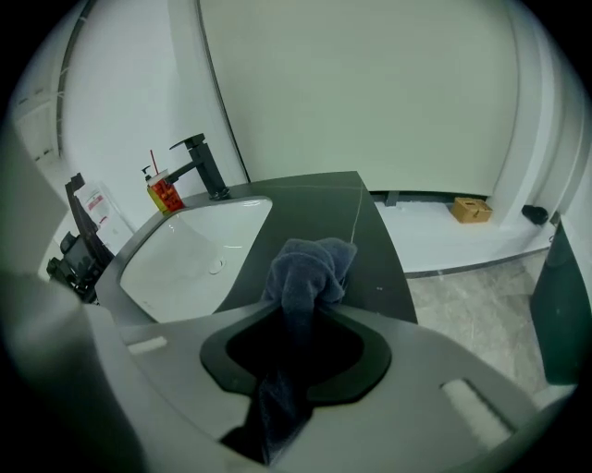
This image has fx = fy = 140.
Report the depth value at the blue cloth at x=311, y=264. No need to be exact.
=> approximately 97 millimetres
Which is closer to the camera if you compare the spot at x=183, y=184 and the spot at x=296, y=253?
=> the spot at x=296, y=253
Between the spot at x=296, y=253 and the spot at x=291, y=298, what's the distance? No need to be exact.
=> approximately 32 millimetres
